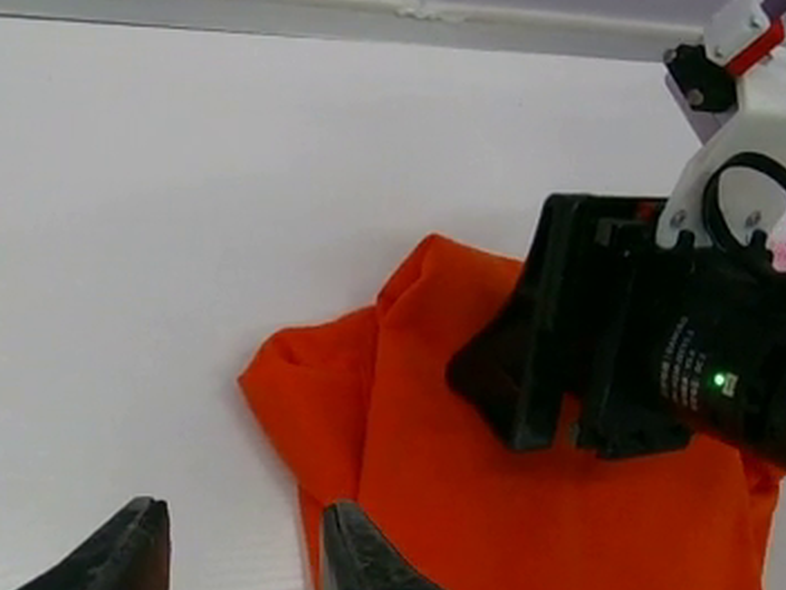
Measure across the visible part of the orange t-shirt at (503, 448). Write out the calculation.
Actual size ≈ 26.0 cm
Edges: (255, 360), (766, 542)
Size in pixels = √((766 - 255)² + (542 - 360)²) = 542 px
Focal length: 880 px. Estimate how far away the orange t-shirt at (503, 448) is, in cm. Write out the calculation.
Depth = focal length × actual size / size in pixels = 880 × 26.0 / 542 = 42.2 cm
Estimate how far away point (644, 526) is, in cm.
39.5
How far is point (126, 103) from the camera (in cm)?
43.6
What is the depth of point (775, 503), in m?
0.43
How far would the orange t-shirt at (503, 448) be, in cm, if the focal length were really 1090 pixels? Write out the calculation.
Depth = focal length × actual size / size in pixels = 1090 × 26.0 / 542 = 52.3 cm
